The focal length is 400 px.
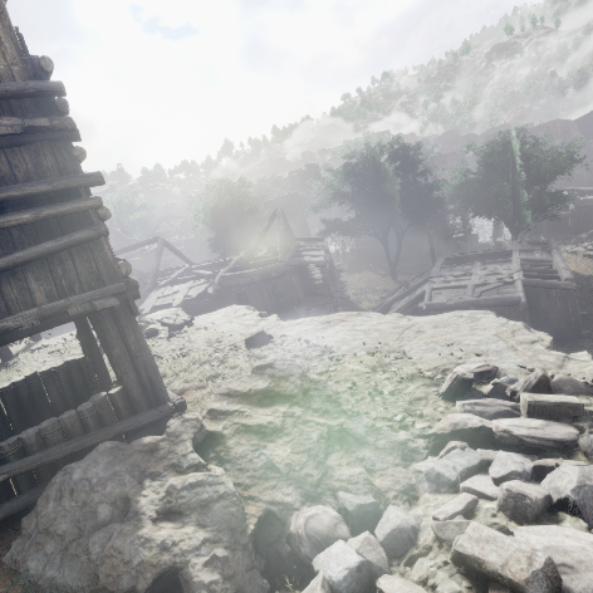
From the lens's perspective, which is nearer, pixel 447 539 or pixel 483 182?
pixel 447 539

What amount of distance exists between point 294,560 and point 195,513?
1235 mm

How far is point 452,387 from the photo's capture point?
6698 mm

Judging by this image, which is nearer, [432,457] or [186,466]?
[186,466]

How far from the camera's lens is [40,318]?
6.13m

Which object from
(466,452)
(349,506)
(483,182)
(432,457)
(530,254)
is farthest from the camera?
(483,182)

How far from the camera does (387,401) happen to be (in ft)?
23.2

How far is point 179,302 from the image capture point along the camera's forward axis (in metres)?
23.3

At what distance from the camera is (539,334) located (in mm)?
8477

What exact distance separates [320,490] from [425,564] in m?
1.39

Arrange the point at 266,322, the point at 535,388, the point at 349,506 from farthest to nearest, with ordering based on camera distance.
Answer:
the point at 266,322 → the point at 535,388 → the point at 349,506

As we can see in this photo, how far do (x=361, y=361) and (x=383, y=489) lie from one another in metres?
4.08

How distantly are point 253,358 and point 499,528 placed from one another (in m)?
6.94

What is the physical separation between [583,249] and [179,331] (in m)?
37.3

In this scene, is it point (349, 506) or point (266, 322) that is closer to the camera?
point (349, 506)

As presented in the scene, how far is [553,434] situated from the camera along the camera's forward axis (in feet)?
16.4

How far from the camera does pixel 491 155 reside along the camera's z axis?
104 feet

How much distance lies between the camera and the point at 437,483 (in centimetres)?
461

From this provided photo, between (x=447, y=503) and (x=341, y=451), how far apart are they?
1.36 meters

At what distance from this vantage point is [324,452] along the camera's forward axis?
511 cm

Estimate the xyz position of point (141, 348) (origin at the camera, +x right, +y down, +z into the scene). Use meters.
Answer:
(-2.91, 0.97, 7.41)

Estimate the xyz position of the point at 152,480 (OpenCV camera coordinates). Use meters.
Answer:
(-1.90, 2.41, 5.26)

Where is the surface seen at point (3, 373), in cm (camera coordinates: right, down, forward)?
(-1018, 267, 1355)
